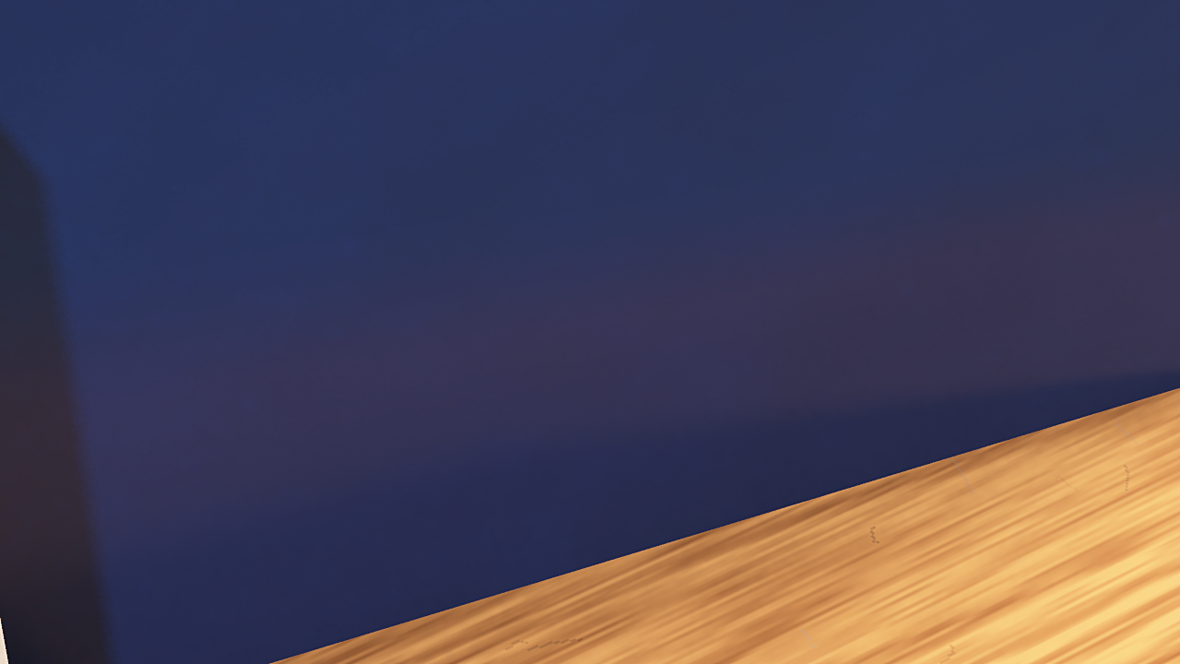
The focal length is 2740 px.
(1) Give me the depth of pixel (489, 5).
(A) 27.4 cm
(B) 95.6 cm
(C) 51.2 cm
Solution: C
(2) What depth does the camera see pixel (821, 209) at?
(A) 90.1 cm
(B) 58.7 cm
Solution: B
(3) Quick one: depth of pixel (855, 114)?
(A) 112.3 cm
(B) 220.8 cm
(C) 57.1 cm
Solution: C
(4) If I'm looking through this camera, how far away is pixel (194, 241)?
(A) 83.2 cm
(B) 52.0 cm
Solution: B
